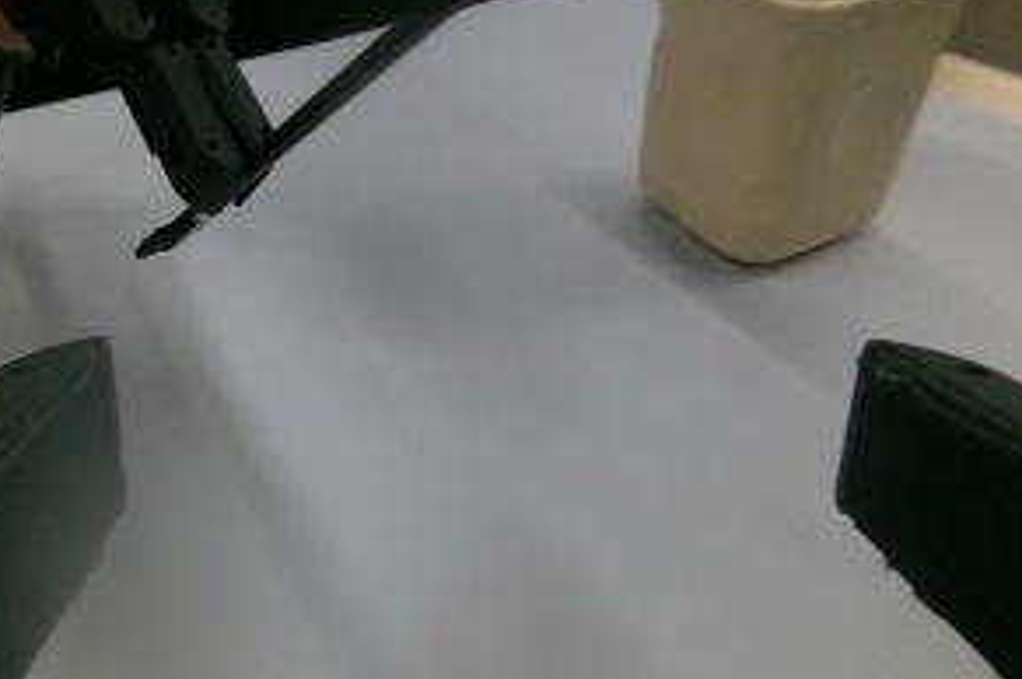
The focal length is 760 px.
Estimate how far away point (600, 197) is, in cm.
36.1
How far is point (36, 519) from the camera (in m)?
0.071
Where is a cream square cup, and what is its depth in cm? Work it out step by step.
Location: (796, 89)
Endpoints: (654, 57), (912, 122)
Size in the image = √((912 - 654)² + (122 - 57)²) = 266 px
Actual size ≈ 9.7 cm
Depth = focal length · actual size / size in the image = 760 · 9.7 / 266 = 27.7 cm
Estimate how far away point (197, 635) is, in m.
0.210
